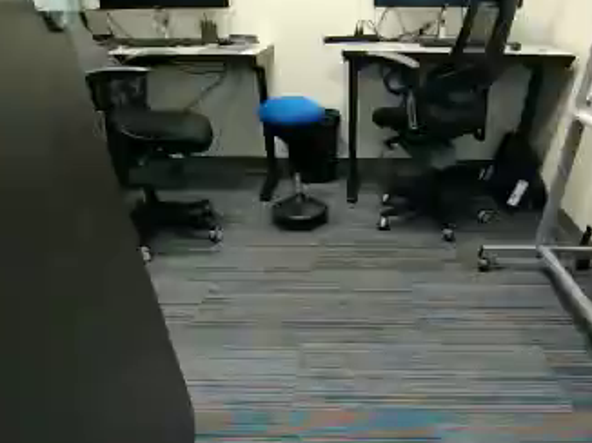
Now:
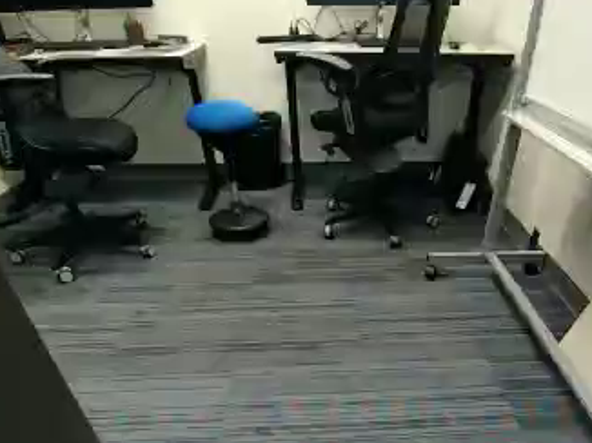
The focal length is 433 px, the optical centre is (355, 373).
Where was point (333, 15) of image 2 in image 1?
[397, 16]
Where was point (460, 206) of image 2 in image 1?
[511, 203]
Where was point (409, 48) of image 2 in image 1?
[475, 48]
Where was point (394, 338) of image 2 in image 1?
[450, 323]
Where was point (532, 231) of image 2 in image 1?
[585, 228]
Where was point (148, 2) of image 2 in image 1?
[223, 3]
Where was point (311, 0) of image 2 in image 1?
[378, 2]
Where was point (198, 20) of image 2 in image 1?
[269, 21]
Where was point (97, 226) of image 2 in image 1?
[170, 211]
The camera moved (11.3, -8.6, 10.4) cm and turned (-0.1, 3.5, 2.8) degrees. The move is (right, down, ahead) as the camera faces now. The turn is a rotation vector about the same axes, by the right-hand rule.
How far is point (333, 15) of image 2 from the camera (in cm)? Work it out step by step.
Match in image 1: (397, 16)
Lens distortion: small
Corrected for the turn = (397, 16) rotated by (0.1, -3.5, -2.8) degrees = (353, 15)
Disparity in x = 353 − 333 = 20 px
Pixels from centre = 353 − 355 = -2 px
Depth = (focal length × move right − pixels from centre × move ahead) ÷ disparity = (433 × 11.3 − (-2) × 10.4) ÷ 20 = (4892.9 − (-20.8)) ÷ 20 = 4913.7 ÷ 20 = 245.7 cm
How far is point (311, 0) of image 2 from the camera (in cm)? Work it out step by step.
Match in image 1: (378, 2)
Lens distortion: small
Corrected for the turn = (378, 2) rotated by (0.1, -3.5, -2.8) degrees = (333, 1)
Disparity in x = 333 − 311 = 22 px
Pixels from centre = 333 − 355 = -22 px
Depth = (focal length × move right − pixels from centre × move ahead) ÷ disparity = (433 × 11.3 − (-22) × 10.4) ÷ 22 = (4892.9 − (-228.8)) ÷ 22 = 5121.7 ÷ 22 = 232.8 cm
